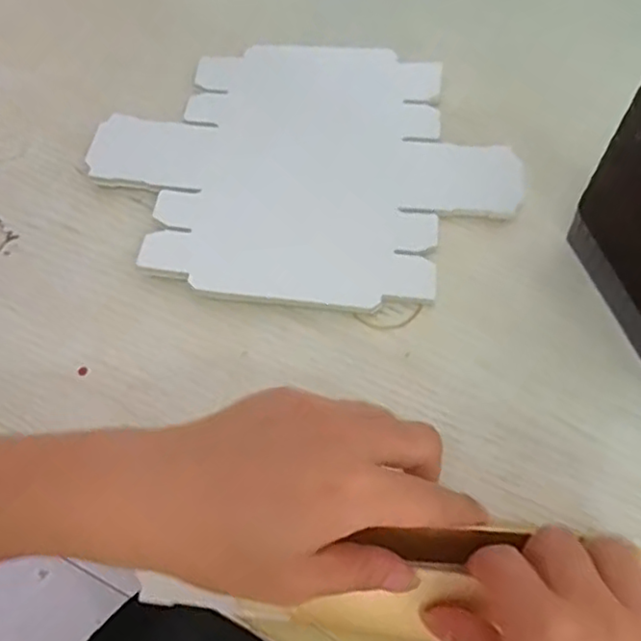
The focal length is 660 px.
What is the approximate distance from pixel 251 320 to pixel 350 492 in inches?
5.41

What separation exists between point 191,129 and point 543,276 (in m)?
0.226

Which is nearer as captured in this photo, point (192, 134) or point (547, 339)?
point (547, 339)

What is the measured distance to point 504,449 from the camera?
1.012ft

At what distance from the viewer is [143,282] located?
34.8 centimetres

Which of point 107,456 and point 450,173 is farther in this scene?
point 450,173

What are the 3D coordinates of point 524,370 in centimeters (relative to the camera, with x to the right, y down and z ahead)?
(10.2, 2.5, 33.0)

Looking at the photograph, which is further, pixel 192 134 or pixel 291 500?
pixel 192 134

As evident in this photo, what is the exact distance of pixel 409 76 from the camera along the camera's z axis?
0.417 m

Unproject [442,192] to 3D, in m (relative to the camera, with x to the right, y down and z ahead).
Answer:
(0.070, -0.073, 0.375)

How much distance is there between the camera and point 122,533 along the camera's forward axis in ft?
0.716

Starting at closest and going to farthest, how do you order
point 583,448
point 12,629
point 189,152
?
point 583,448
point 189,152
point 12,629

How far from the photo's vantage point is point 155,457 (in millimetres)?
229

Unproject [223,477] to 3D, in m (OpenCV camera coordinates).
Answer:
(-0.033, 0.053, 0.222)

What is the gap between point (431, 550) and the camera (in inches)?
10.11

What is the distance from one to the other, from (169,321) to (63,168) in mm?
126

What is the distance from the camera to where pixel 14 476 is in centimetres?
23.2

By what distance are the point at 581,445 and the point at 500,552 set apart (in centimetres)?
9.1

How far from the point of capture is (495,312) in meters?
0.345

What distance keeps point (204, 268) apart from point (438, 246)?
128mm

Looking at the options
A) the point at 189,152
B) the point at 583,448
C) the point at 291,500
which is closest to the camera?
the point at 291,500

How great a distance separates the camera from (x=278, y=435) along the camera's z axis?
231 mm

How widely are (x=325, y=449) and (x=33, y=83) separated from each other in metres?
0.341
